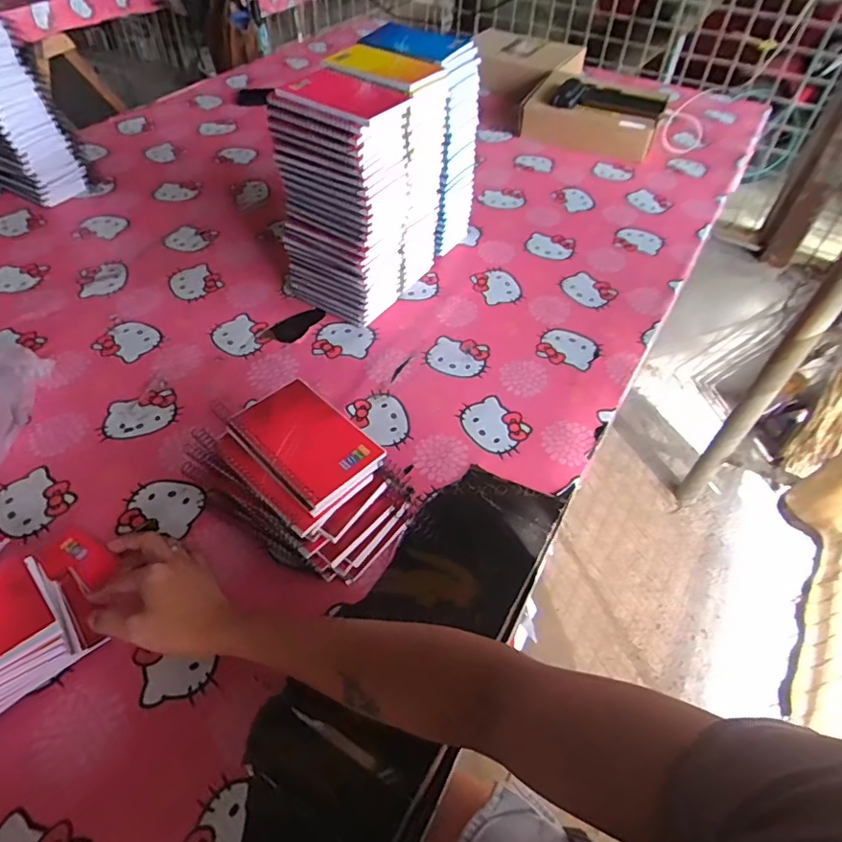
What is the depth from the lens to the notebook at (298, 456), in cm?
49.5
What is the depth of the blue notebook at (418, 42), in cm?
68.3
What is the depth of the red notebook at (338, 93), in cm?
58.8
